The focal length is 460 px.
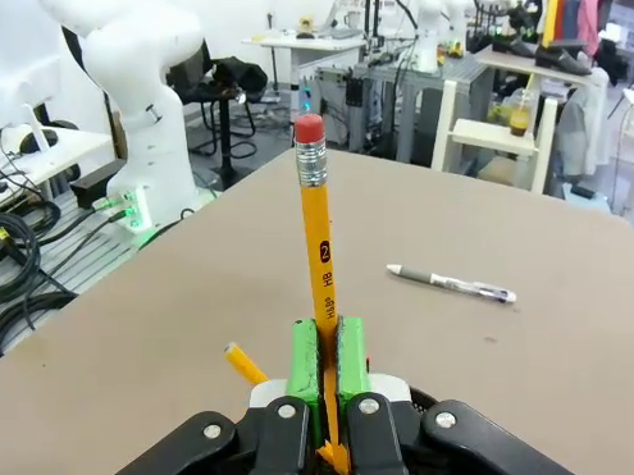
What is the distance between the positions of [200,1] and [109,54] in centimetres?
282.3

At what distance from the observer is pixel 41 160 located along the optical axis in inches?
37.39

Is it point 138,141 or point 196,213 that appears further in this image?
point 138,141

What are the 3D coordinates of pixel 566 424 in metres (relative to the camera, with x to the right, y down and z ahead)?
(0.203, 0.152, 0.319)

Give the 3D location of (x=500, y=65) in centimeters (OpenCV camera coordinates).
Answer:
(77.3, -73.0, 177.5)

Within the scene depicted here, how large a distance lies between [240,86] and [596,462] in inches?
86.44

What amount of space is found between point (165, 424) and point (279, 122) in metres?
3.226

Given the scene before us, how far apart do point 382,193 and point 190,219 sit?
275 mm

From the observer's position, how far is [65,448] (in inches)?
11.71

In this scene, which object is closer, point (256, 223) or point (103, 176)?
point (256, 223)

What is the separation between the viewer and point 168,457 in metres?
0.085

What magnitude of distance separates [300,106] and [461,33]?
1083mm

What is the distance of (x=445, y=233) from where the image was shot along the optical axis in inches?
22.62

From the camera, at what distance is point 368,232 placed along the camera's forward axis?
0.576m

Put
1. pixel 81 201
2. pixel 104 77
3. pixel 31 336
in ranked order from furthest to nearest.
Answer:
pixel 81 201
pixel 104 77
pixel 31 336

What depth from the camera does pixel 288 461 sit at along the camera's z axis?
3.34 inches

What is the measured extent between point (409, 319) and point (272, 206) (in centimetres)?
27.3

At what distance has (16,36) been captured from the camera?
0.877 meters

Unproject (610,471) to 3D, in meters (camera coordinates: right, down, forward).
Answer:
(0.226, 0.180, 0.274)

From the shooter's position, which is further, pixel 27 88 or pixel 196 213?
pixel 27 88

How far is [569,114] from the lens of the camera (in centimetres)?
269.3

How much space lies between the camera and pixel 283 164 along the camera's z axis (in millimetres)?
758

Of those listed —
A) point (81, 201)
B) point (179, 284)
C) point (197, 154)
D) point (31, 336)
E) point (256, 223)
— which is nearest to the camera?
point (31, 336)
